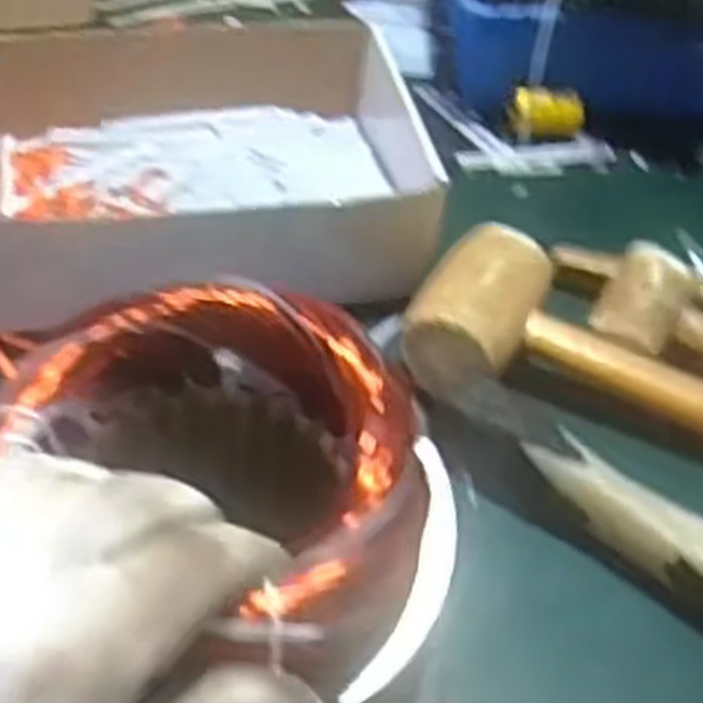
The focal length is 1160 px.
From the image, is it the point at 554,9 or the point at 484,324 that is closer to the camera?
the point at 484,324

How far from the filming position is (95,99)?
733mm

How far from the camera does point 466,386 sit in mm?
565

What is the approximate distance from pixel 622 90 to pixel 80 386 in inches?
22.12

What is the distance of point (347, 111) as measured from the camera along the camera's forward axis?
76.7cm

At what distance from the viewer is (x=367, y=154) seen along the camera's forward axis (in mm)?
721

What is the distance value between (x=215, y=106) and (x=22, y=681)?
1.771ft

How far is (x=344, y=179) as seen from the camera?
27.48 inches

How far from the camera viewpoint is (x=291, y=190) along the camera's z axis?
686 mm

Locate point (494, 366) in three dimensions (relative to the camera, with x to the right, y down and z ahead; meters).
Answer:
(0.071, 0.007, 0.575)

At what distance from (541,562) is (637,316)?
0.148 meters

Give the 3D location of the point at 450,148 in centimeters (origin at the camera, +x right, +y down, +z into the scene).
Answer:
(6.7, -13.7, 77.5)

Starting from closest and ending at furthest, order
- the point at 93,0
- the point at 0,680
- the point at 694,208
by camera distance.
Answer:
the point at 0,680 → the point at 694,208 → the point at 93,0

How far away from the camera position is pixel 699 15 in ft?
2.373

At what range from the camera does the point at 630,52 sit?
0.803m

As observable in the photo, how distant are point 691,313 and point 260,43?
12.96 inches

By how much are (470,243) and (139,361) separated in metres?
0.258

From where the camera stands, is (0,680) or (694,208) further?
(694,208)

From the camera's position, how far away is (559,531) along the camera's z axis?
0.543 m

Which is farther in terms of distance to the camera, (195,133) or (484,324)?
(195,133)

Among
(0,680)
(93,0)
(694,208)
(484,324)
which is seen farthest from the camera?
(93,0)

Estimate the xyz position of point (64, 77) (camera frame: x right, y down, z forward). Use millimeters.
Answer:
(-180, -172, 725)

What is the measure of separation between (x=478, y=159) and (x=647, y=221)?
4.78 inches
